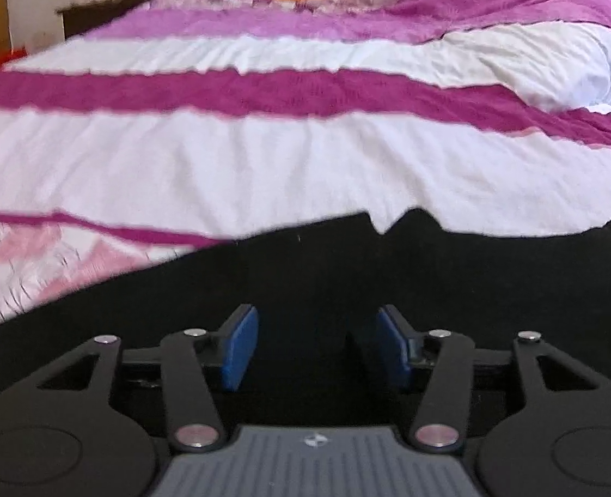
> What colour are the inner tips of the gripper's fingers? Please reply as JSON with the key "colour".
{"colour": "blue"}
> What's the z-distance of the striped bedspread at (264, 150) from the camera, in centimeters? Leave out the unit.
35.5
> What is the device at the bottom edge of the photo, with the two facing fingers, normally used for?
It is used for grasping and holding objects.
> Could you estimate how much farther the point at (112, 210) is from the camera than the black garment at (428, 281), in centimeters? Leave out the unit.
4.2
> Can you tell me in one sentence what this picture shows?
A gripper with two blue-tipped fingers is positioned over a dark piece of cloth lying on striped bedding.
